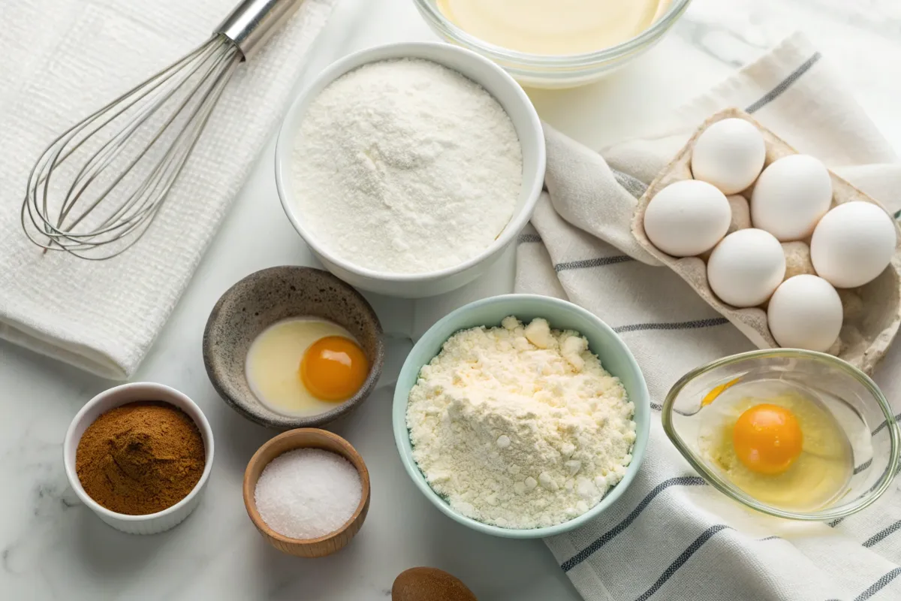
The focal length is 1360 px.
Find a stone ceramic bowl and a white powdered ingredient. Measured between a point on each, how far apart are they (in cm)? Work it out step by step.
Stone ceramic bowl: pixel (270, 309), depth: about 78.8 cm
White powdered ingredient: pixel (405, 167), depth: about 75.7 cm
Gap in the image plane: about 11.2 cm
Depth gap = 78.8 - 75.7 = 3.1 cm
Total distance = sqrt(gap in the image plane^2 + depth gap^2) = sqrt(11.2^2 + 3.1^2) = 11.6 cm
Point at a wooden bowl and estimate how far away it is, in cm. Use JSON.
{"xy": [305, 443], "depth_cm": 75.5}
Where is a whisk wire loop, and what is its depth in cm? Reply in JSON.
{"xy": [125, 157], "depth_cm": 81.4}
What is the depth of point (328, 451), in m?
0.76
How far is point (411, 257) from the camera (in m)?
0.76
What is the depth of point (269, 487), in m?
0.74
